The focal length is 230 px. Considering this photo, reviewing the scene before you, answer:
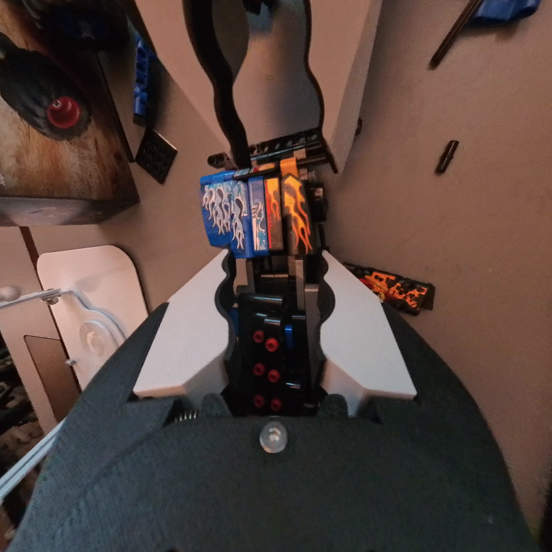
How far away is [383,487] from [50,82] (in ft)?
0.882

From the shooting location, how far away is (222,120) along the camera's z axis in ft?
0.356

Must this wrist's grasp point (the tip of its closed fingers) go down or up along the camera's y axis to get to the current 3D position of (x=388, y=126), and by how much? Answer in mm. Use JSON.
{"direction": "up", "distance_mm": 74}

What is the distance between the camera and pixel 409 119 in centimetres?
13.5

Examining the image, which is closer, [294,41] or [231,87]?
[231,87]

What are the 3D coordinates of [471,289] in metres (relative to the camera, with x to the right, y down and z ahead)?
(0.123, 0.008, 0.146)

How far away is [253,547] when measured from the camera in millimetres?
36

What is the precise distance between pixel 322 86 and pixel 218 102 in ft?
0.151

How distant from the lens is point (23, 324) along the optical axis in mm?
346

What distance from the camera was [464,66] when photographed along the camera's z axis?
122mm

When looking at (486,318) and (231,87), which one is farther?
(486,318)

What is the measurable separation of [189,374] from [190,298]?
3.6 cm

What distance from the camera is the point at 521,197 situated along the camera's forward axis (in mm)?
127

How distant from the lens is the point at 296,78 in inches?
5.82

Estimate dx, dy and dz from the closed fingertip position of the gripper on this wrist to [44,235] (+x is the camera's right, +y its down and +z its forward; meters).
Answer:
(-0.272, -0.033, 0.121)

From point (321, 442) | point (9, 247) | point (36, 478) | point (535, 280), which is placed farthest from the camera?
point (36, 478)

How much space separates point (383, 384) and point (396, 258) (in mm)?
114

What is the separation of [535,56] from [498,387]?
0.188 meters

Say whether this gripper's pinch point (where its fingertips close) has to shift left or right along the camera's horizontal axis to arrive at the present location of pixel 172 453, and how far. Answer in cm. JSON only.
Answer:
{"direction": "left", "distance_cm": 2.1}

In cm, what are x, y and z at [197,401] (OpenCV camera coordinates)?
(-2.2, 3.5, 6.5)

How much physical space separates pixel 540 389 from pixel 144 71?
0.340 m

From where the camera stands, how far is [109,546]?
0.120ft

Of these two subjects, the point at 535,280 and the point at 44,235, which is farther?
the point at 44,235

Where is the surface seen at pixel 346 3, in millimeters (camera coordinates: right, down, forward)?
(20, -79, 67)

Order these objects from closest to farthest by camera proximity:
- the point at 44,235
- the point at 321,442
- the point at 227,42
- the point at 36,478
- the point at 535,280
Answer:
the point at 321,442, the point at 227,42, the point at 535,280, the point at 44,235, the point at 36,478

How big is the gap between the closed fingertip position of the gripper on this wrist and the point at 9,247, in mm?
380

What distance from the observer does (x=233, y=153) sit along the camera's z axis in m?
0.120
